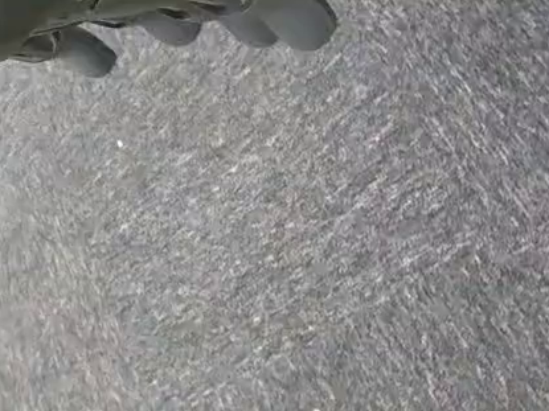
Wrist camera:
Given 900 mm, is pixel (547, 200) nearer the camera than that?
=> yep
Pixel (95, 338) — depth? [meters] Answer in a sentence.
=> Pixel (95, 338) has a depth from the camera of 0.783 m.
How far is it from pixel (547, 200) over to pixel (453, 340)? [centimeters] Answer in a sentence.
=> The distance of pixel (547, 200) from pixel (453, 340) is about 15.0 cm.
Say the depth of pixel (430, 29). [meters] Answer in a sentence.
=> From the viewpoint of this photo, pixel (430, 29) is 0.603 m away.
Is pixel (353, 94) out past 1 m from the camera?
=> nope
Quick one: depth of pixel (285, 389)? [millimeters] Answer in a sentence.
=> Along the camera's viewing axis, pixel (285, 389) is 631 mm out.
